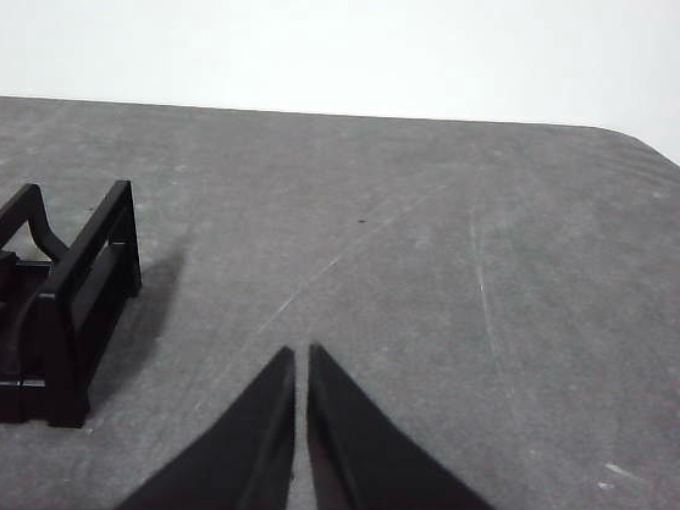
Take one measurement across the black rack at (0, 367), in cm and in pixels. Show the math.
Physical span: about 12.7 cm
Opposite edges: (20, 189), (20, 421)
Apparent span = 421 - 189 = 232 px
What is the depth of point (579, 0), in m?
0.652
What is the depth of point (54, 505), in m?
0.232
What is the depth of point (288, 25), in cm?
66.7
